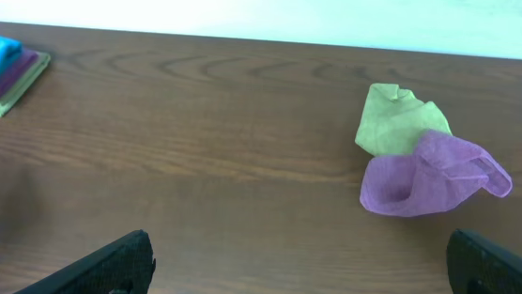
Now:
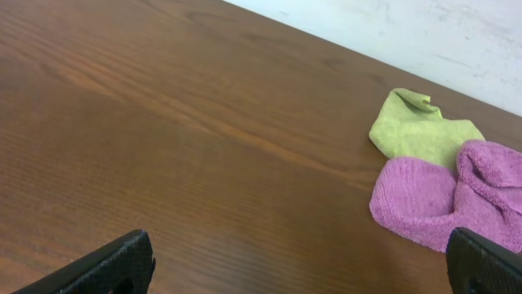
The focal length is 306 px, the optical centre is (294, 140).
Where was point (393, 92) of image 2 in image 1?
[372, 87]
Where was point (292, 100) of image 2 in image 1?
[297, 127]
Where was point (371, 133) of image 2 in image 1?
[356, 141]
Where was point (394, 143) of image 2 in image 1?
[373, 145]
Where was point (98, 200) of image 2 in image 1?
[213, 244]
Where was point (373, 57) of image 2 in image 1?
[354, 45]
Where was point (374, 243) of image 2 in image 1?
[365, 222]
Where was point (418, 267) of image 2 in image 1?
[393, 230]
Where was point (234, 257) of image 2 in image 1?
[289, 254]
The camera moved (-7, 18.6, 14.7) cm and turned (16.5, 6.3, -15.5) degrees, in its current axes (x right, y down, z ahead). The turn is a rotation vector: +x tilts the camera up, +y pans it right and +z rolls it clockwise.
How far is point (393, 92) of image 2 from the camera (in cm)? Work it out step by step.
Same point in image 1: (372, 87)
Lens distortion: small
Without the rotation = (372, 87) rotated by (-16.5, -6.3, 15.5) degrees = (336, 193)
Parallax in y = 193 - 92 = 101 px
Pixels from centre = 193 - 140 = 53 px
Depth = (focal length · move down - pixels from centre · move ahead) / parallax = (306 · 18.6 - 53 · 14.7) / 101 = (5691.6 - 779.1) / 101 = 4912.5 / 101 = 48.6 cm
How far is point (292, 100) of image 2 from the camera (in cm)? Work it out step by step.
Same point in image 1: (297, 127)
Lens distortion: small
Without the rotation = (297, 127) rotated by (-16.5, -6.3, 15.5) degrees = (254, 212)
Parallax in y = 212 - 100 = 112 px
Pixels from centre = 212 - 140 = 72 px
Depth = (focal length · move down - pixels from centre · move ahead) / parallax = (306 · 18.6 - 72 · 14.7) / 112 = (5691.6 - 1058.4) / 112 = 4633.2 / 112 = 41.4 cm
